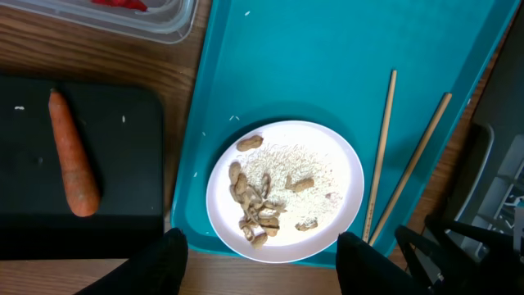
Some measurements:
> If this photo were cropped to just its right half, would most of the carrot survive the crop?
no
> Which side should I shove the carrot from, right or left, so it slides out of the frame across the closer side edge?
right
